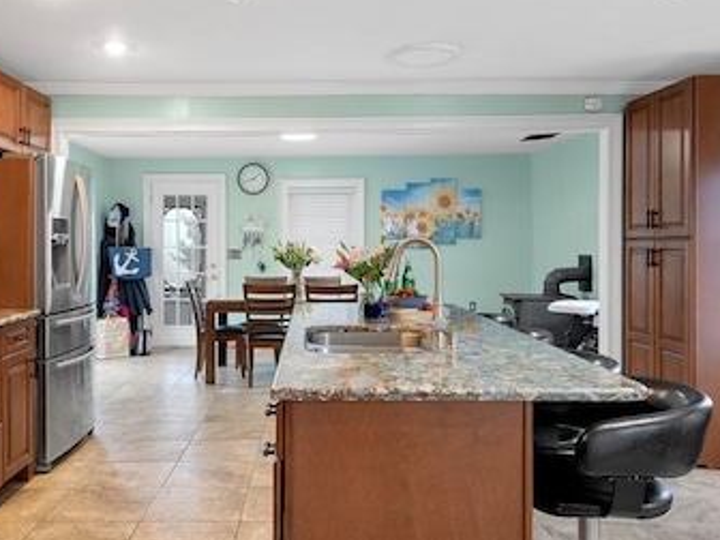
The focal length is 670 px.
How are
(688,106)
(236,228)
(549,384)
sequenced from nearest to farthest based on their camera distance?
(549,384) < (688,106) < (236,228)

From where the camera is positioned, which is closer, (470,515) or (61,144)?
(470,515)

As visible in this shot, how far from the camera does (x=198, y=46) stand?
11.5 ft

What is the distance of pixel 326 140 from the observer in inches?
266

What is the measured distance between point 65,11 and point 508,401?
261 centimetres

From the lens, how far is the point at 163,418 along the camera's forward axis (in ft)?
15.1

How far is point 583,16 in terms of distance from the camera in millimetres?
3182

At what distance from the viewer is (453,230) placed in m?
7.89

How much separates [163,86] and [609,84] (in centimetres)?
291

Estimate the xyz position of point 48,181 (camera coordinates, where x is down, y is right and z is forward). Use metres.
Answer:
(-0.47, -1.66, 3.44)

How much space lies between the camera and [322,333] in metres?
2.67

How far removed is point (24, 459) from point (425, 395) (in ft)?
8.71

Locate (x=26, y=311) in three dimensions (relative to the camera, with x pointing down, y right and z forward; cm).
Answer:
(21, -171, 332)

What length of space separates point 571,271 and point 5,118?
189 inches

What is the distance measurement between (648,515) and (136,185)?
273 inches

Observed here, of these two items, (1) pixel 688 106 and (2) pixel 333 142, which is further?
(2) pixel 333 142

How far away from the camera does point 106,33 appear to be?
3.25 meters

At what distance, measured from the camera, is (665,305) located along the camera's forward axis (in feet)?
13.3

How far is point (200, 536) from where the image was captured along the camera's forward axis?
2.80 meters

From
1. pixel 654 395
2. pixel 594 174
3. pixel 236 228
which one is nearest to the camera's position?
pixel 654 395

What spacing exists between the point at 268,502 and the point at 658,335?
2501 mm

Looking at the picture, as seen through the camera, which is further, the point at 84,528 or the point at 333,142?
the point at 333,142

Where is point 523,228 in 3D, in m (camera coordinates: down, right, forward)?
(-0.49, 1.87, 7.93)
